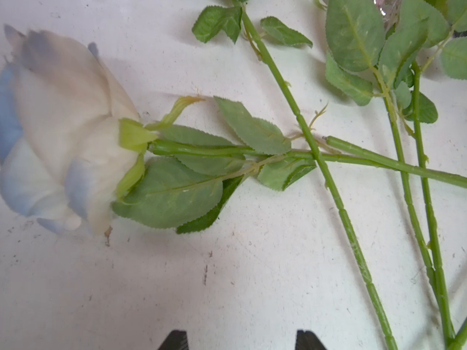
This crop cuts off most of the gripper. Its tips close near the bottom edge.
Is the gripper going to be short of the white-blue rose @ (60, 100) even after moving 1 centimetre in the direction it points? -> Yes
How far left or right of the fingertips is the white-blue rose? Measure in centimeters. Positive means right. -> -6.0
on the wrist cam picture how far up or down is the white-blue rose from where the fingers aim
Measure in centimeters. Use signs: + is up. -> 7.9
